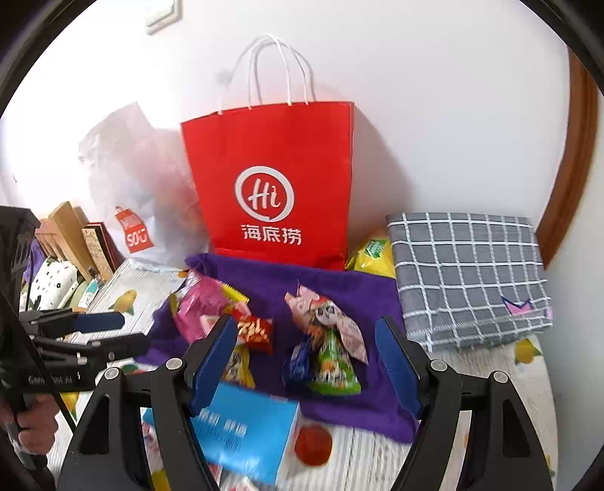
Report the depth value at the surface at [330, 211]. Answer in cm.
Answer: 29.9 cm
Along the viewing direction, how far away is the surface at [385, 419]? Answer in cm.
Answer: 18.1 cm
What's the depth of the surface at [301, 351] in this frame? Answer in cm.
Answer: 24.5 cm
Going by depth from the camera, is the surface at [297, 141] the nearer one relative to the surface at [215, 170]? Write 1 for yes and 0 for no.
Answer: 1
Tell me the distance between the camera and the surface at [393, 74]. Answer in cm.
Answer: 24.4 cm
